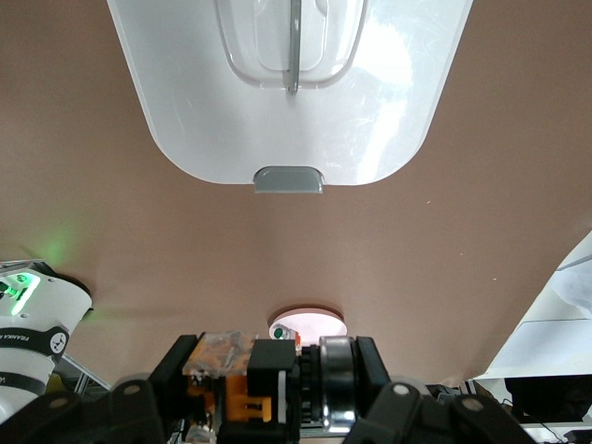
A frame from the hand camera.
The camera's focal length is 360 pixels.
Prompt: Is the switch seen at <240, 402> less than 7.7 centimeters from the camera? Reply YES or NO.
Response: NO

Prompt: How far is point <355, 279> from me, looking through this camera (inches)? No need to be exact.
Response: 29

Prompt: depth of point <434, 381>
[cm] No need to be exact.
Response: 117

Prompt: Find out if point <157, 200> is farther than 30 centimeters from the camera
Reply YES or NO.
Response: YES

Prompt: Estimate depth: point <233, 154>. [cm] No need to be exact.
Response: 32

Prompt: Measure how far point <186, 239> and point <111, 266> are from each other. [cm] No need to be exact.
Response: 18

